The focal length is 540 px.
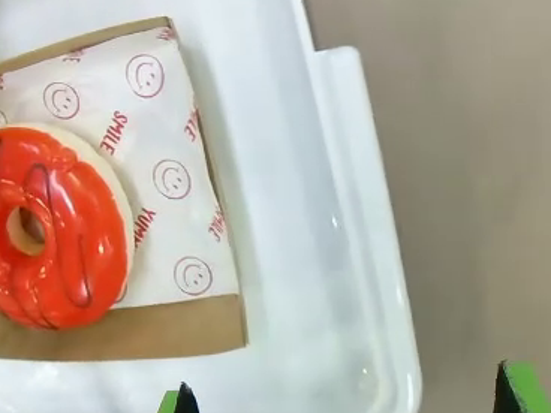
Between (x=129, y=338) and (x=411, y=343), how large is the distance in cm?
12.2

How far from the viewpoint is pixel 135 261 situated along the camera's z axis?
24.6 cm

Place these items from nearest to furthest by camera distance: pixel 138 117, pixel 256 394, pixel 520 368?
pixel 520 368 < pixel 138 117 < pixel 256 394

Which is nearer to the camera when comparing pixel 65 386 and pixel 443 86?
pixel 443 86

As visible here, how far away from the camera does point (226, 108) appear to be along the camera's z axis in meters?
0.22

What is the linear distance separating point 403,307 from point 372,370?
45mm

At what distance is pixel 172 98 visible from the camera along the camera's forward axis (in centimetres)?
21.2

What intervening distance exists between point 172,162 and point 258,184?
0.124 feet

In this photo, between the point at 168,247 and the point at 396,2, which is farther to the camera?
the point at 168,247

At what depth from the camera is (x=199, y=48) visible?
0.21 m

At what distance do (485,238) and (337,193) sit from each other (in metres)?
0.07

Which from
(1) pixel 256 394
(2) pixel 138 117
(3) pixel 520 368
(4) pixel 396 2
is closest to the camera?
(3) pixel 520 368

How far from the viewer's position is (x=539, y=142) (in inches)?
8.06

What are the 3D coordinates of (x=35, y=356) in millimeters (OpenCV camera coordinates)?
(-115, 70, 234)

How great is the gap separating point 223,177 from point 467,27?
11.7 centimetres

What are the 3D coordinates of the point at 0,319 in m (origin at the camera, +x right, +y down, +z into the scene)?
(-0.136, 0.054, 0.240)

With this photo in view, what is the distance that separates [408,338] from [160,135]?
13.2 centimetres

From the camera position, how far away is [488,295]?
22.7cm

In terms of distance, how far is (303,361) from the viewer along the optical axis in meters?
0.25

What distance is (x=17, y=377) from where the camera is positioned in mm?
281

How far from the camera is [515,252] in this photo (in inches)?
8.63

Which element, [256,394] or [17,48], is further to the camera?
[256,394]

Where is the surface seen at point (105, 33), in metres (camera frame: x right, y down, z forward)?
(-0.064, -0.065, 0.192)
